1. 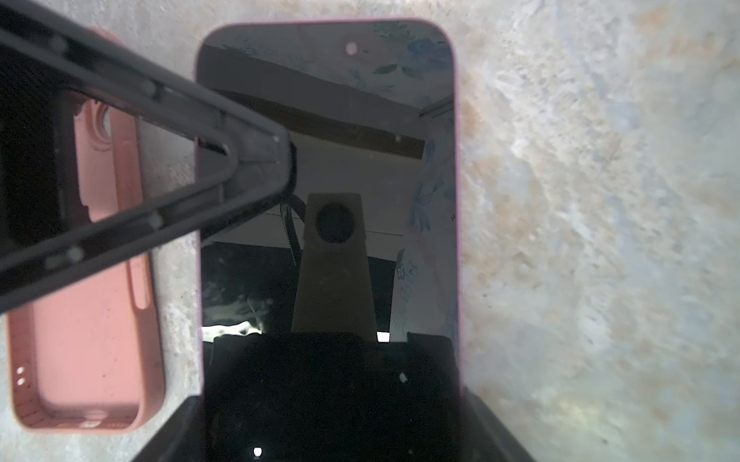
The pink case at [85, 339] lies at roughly 13 cm from the camera.
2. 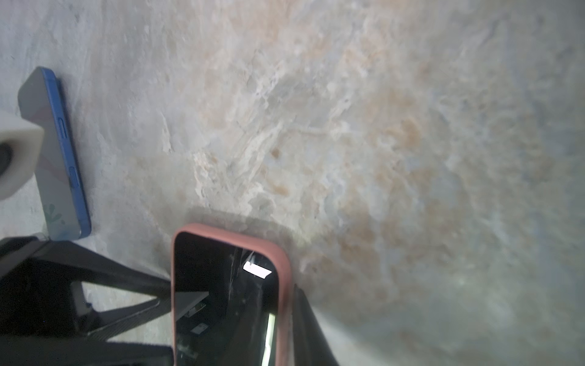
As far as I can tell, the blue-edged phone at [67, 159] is 18 cm from the camera.
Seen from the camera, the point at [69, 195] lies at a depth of 18 cm.
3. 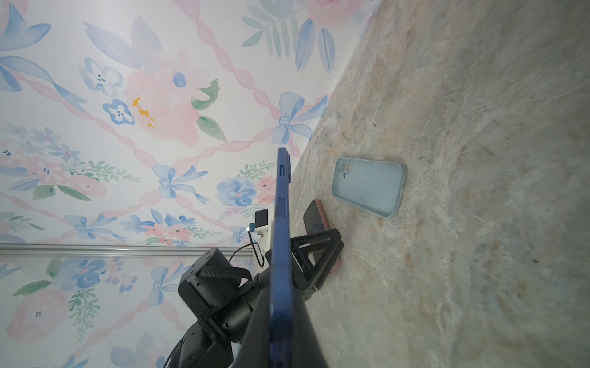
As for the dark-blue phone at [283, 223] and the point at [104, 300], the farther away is the point at [104, 300].
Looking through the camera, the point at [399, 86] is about 30 cm away.
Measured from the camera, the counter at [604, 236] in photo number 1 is 10 cm away.
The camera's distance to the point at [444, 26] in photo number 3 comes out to 25 cm.
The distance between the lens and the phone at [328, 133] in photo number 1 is 11 cm.
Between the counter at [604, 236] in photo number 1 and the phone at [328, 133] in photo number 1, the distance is 8 cm.
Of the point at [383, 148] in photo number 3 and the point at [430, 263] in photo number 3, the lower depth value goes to the point at [430, 263] in photo number 3.
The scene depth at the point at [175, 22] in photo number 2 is 12 cm.
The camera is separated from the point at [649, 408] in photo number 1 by 9 cm.
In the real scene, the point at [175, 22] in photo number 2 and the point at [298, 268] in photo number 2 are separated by 15 cm, point to point.
